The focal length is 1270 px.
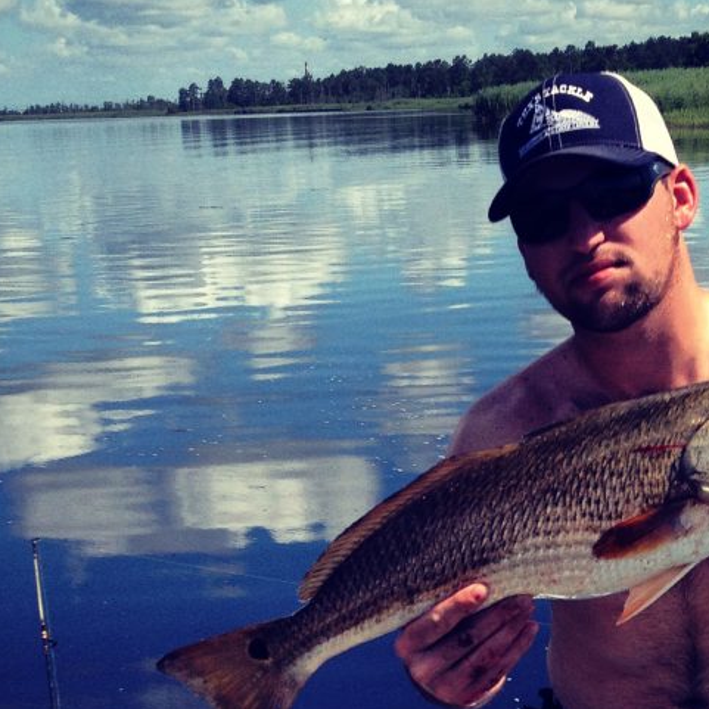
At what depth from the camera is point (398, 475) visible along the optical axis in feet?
31.2

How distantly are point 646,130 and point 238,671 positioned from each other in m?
1.91

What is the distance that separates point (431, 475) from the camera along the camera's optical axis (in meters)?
3.36

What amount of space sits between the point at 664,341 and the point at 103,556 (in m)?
5.50

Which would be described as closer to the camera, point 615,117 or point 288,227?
point 615,117

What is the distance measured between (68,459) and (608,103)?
7.75m

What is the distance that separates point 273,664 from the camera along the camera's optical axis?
328cm

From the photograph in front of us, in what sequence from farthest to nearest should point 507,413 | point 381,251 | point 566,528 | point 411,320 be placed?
point 381,251, point 411,320, point 507,413, point 566,528

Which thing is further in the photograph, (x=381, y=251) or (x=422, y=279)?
(x=381, y=251)

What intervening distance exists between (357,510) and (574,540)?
5.82 meters

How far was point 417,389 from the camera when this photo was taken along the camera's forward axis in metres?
12.1

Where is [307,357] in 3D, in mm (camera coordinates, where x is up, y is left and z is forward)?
(-41, 499, 14044)

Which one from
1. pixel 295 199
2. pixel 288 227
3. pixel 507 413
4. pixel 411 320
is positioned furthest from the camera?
pixel 295 199

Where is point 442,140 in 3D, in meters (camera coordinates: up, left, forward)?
(11.91, -5.03, 72.20)

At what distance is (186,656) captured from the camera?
10.7ft

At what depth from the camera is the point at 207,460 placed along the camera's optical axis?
10.4 meters

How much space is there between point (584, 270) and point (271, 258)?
19428mm

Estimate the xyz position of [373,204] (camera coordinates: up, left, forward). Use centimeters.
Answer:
(376, -52, 3252)

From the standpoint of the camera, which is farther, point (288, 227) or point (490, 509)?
point (288, 227)

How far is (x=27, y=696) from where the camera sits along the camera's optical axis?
22.1 feet

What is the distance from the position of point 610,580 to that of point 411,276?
1654 centimetres

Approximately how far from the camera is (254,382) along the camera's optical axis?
12974mm

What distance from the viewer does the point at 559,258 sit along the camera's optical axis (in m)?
3.68
